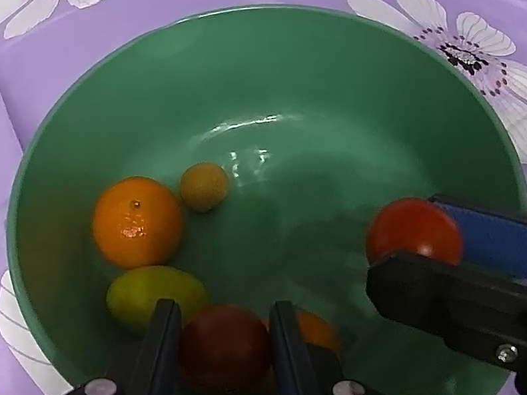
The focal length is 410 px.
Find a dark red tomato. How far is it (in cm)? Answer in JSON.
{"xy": [224, 351], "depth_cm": 10.5}
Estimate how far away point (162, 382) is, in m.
0.085
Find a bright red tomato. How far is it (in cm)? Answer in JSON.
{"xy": [414, 232], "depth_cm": 9.5}
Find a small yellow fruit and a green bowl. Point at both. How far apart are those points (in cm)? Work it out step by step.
Small yellow fruit: pixel (203, 186), depth ≈ 20.9 cm
Green bowl: pixel (362, 87), depth ≈ 20.8 cm
Difference in the image plane ≈ 10.2 cm
Depth difference = 20.9 - 20.8 = 0.1 cm
Distance = √(difference in the image plane² + depth difference²) = √(10.2² + 0.1²) = 10.2 cm
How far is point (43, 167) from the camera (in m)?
0.165
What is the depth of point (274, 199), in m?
0.223
